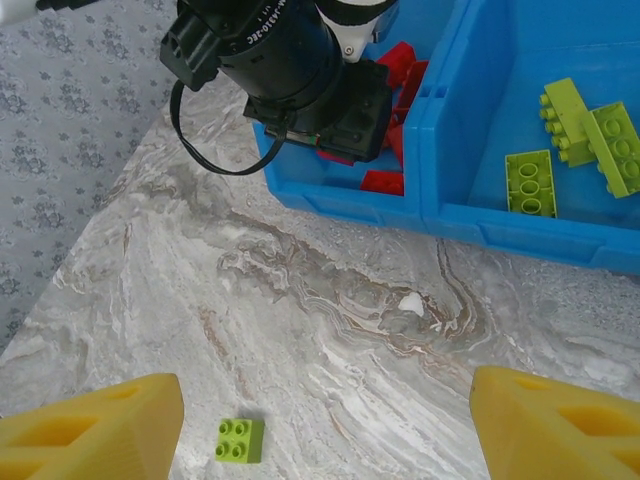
Query: can u tell if the green brick @ [530, 175] is left or right of gripper
(a) left (b) right
Result: (b) right
Query: How far in the gripper's pointing direction does the green brick @ [530, 175] lie beyond the fingertips?
(a) 230 mm (b) 419 mm
Result: (a) 230 mm
